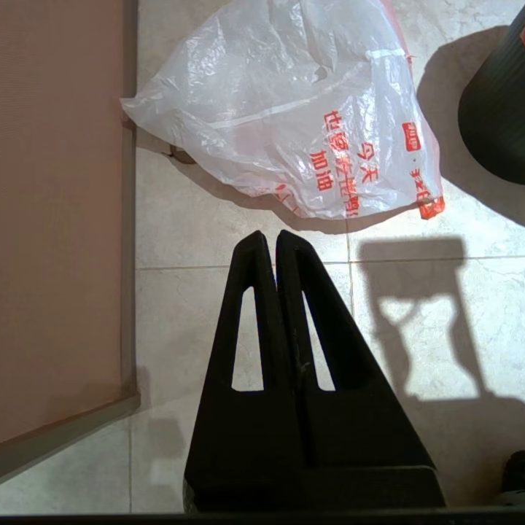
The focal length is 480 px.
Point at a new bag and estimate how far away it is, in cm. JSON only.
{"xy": [302, 109], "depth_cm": 60.6}
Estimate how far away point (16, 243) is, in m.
0.378
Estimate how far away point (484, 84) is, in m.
0.606
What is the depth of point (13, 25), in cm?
38.7
